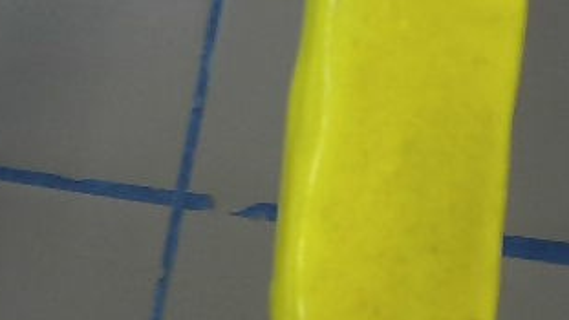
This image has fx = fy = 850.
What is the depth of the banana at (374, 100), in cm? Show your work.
True span ≈ 3.0 cm
Opposite edges: (290, 94), (513, 112)
Apparent span = √((513 - 290)² + (112 - 94)²) = 224 px
Distance from the camera = focal length × true span / apparent span = 850 × 3.0 / 224 = 11.4 cm
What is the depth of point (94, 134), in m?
0.569
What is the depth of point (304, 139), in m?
0.112
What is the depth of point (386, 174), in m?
0.106
